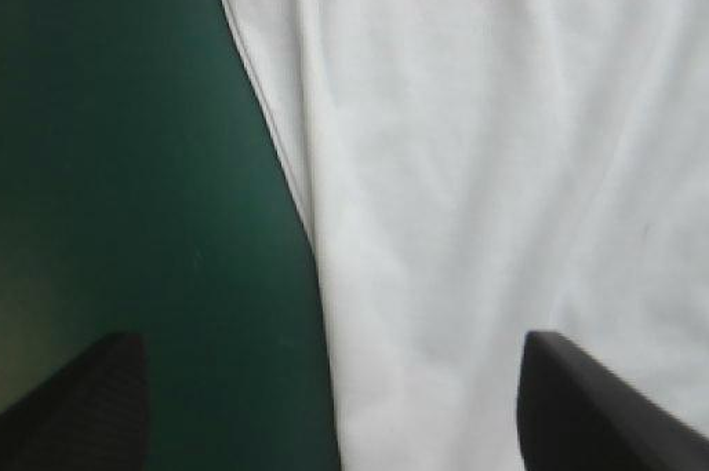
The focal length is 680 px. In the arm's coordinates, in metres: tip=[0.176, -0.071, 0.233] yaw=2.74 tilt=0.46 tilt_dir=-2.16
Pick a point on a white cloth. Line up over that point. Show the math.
White cloth: pixel (520, 99)
Where the gripper would land: (302, 314)
Gap right in the image ≈ 0.096 m
Gap up in the image ≈ 0.089 m
Image right, in the arm's axes = (cos(yaw), sin(yaw)) = (cos(2.74), sin(2.74)) = (-0.920, 0.391)
Image up, in the arm's axes = (-sin(yaw), cos(yaw)) = (-0.391, -0.920)
Move = gap right × image right + gap up × image up = 0.096 × (-0.920, 0.391) + 0.089 × (-0.391, -0.920) = (-0.123, -0.044) m
Goal = tip + move = (0.176, -0.071) + (-0.123, -0.044) = (0.053, -0.115) m
Length of the move = √((-0.123)² + (-0.044)²) = 0.131 m
Lined up before the move (within 0.02 m)? 0.131 ≥ 0.02, so no
